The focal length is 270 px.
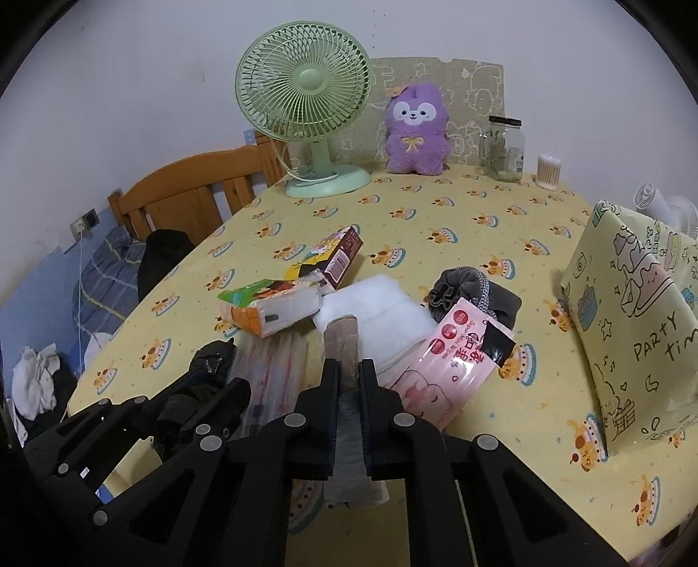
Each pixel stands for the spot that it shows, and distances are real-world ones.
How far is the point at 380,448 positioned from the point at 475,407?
0.101 m

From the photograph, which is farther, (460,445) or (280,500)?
(460,445)

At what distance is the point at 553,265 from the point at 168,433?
352 millimetres

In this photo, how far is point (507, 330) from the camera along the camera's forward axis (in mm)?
130

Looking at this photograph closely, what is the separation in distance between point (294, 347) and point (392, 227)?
0.707 ft

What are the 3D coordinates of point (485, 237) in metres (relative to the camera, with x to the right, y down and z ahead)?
(0.165, -0.076, 0.286)

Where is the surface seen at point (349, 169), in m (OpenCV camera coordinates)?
(0.005, -0.270, 0.509)

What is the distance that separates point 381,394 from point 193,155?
919 millimetres

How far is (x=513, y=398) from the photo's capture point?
0.453 feet

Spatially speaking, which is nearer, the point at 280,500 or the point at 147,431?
the point at 280,500

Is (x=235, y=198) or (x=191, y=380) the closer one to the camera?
(x=191, y=380)

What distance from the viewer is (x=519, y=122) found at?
1.195 ft

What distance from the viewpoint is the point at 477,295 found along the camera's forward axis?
0.475ft

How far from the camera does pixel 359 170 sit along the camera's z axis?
0.498 metres

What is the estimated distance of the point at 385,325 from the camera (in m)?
0.169

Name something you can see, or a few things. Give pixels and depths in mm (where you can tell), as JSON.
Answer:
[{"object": "dark grey ruffled fabric", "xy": [471, 287], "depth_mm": 148}, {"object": "pink wipes packet", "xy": [453, 362], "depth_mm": 132}, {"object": "pale yellow gift bag", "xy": [628, 331]}]

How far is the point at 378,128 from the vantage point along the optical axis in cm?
55.4

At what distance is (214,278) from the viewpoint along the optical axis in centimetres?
29.4
